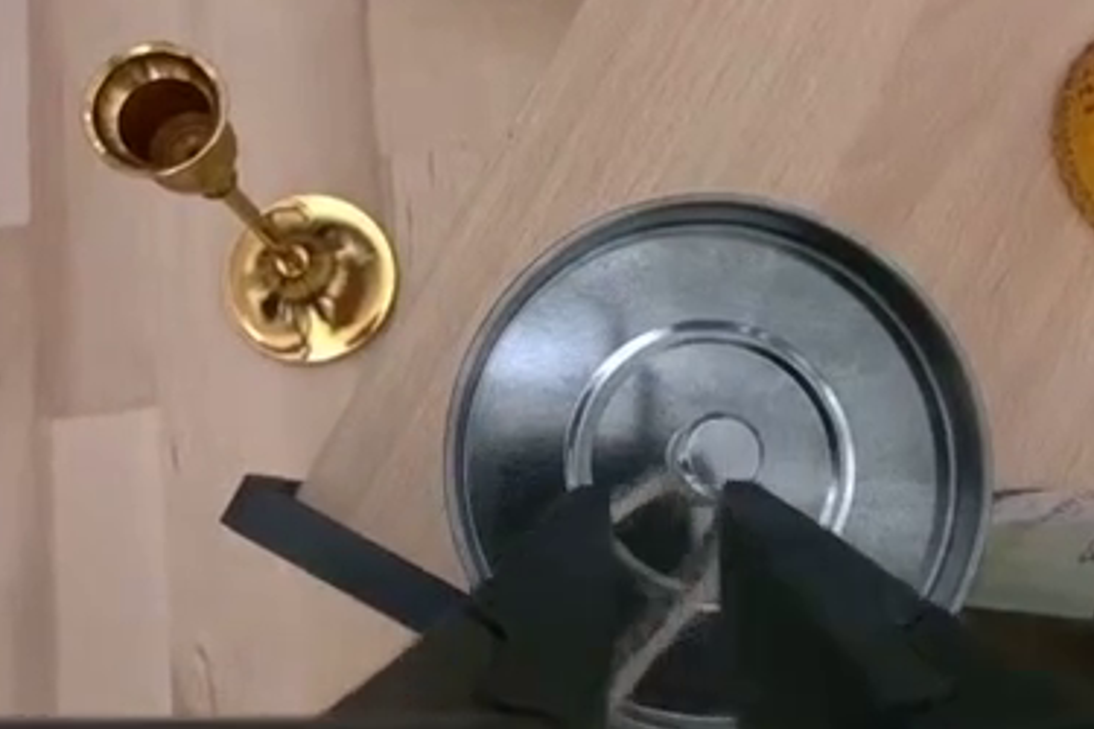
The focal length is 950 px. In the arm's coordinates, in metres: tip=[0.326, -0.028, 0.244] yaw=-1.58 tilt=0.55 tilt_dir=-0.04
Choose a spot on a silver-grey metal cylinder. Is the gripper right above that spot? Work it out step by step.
Silver-grey metal cylinder: pixel (719, 456)
Spot straight below the gripper: (658, 525)
Gap right in the picture ≈ 0.009 m
Gap up in the picture ≈ 0.010 m
Picture right, in the arm's axes = (cos(yaw), sin(yaw)) = (cos(-1.58), sin(-1.58)) = (-0.009, -1.000)
Picture up, in the arm's axes = (-sin(yaw), cos(yaw)) = (1.000, -0.009)
Move = gap right * picture right + gap up * picture up = 0.009 * (-0.009, -1.000) + 0.010 * (1.000, -0.009) = (0.010, -0.009) m
Target = tip + move = (0.326, -0.028) + (0.010, -0.009) = (0.336, -0.037) m
Distance to move = sqrt(0.010^2 + (-0.009)^2) = 0.013 m
Lined up (within 0.02 m)? 0.013 < 0.02, so yes
